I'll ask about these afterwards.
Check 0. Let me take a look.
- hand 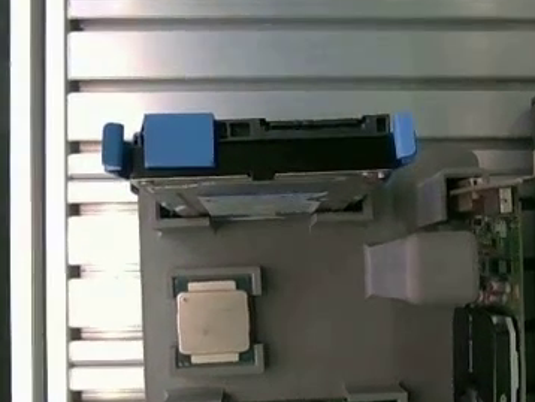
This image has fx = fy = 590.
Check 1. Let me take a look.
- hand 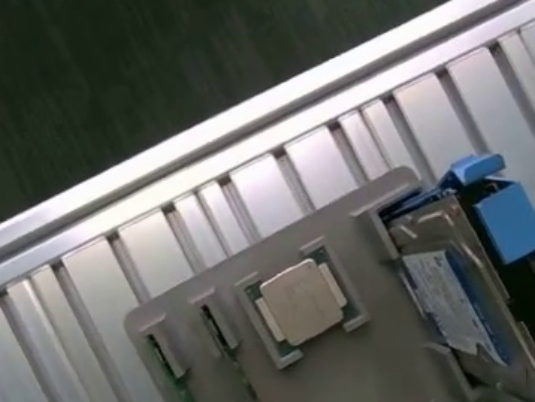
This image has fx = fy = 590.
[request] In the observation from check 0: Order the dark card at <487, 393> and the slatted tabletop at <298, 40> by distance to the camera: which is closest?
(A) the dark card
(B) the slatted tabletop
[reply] (A) the dark card
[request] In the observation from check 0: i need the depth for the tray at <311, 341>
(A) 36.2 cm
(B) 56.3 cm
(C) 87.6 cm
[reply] (A) 36.2 cm
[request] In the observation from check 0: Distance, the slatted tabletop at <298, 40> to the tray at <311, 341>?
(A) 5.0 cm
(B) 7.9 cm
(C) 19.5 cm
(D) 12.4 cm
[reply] (C) 19.5 cm
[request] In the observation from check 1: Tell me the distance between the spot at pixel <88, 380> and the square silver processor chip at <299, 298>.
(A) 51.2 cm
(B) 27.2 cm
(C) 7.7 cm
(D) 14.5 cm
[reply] (D) 14.5 cm
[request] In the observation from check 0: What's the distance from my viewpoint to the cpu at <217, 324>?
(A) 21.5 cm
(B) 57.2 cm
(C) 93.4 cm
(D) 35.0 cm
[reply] (D) 35.0 cm
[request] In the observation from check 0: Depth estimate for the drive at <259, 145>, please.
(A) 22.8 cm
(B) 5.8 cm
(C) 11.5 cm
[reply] (A) 22.8 cm
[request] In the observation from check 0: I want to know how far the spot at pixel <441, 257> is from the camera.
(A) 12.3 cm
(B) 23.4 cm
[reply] (B) 23.4 cm
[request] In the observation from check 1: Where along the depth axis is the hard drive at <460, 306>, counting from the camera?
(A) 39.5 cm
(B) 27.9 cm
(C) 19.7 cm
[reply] (B) 27.9 cm
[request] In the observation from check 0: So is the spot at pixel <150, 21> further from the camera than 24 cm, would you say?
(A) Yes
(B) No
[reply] (A) Yes
